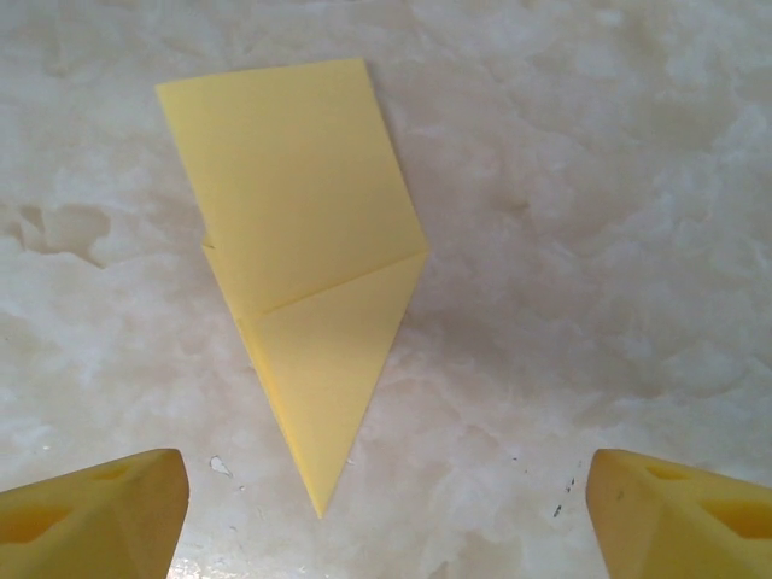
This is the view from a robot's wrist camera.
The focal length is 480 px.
Question: How far does the yellow paper near (x=315, y=244) lie from the point of view of this shot?
Answer: roughly 21.6 cm

Question: Tell me whether the yellow paper near (x=315, y=244) is left or right of the end effector.
Answer: left

